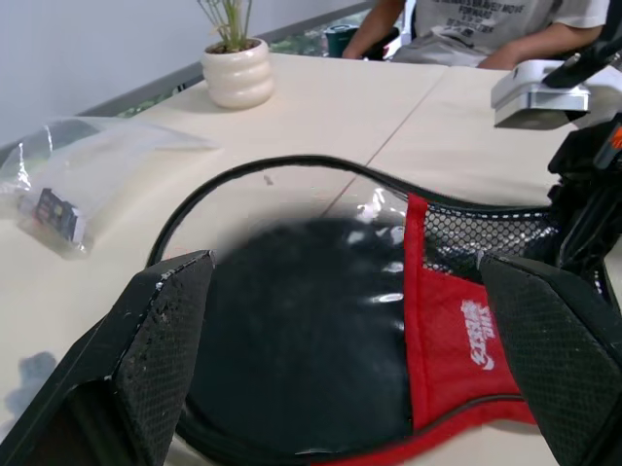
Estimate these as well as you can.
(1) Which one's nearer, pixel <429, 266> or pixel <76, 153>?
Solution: pixel <429, 266>
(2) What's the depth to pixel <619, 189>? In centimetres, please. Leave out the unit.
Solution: 20.6
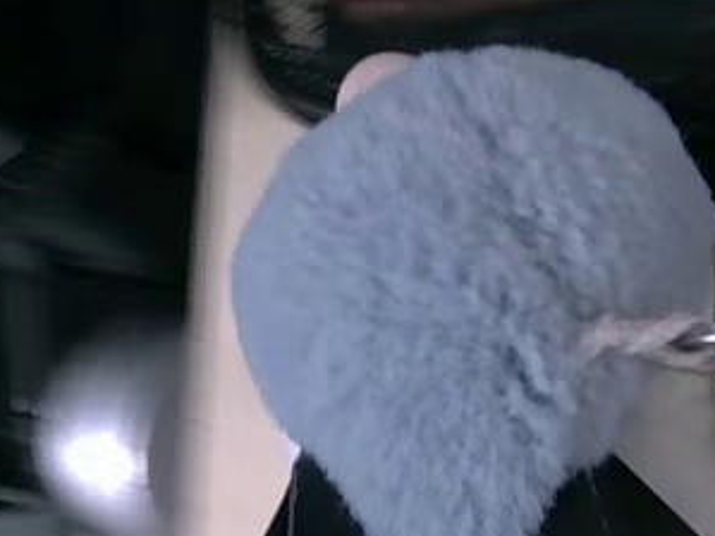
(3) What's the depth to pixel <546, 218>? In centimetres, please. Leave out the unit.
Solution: 7.2
